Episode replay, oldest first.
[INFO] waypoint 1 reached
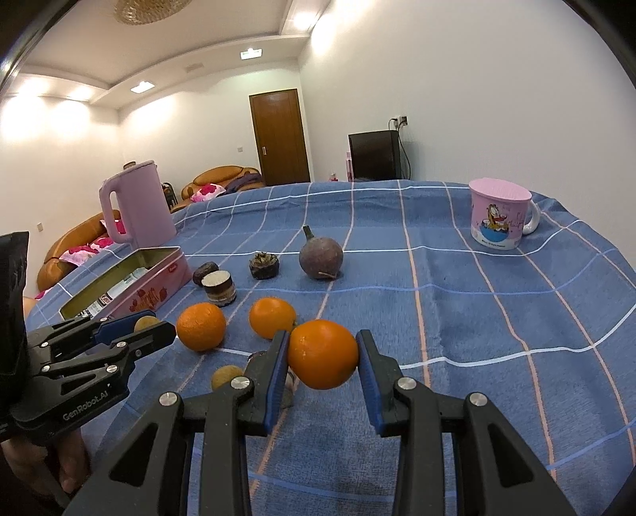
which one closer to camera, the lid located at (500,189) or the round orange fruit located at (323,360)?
round orange fruit
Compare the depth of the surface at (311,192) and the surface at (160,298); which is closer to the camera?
surface at (160,298)
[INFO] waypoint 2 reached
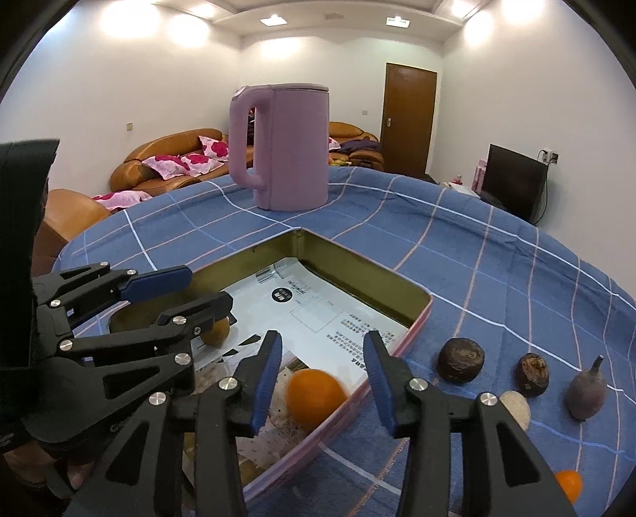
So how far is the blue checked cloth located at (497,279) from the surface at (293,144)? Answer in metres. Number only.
0.351
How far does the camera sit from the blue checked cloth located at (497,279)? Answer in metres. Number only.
0.261
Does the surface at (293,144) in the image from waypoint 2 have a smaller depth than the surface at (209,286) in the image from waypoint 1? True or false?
false
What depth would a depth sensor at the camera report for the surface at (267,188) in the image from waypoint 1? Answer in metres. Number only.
0.515
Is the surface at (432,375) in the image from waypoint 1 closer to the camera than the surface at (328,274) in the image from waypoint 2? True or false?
true
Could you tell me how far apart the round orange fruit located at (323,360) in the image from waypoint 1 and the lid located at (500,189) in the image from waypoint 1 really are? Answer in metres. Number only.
0.343
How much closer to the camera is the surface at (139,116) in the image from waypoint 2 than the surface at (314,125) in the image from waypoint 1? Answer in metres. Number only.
1.757
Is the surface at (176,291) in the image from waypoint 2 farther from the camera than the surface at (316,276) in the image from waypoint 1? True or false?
false
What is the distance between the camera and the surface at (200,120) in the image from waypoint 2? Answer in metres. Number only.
2.769
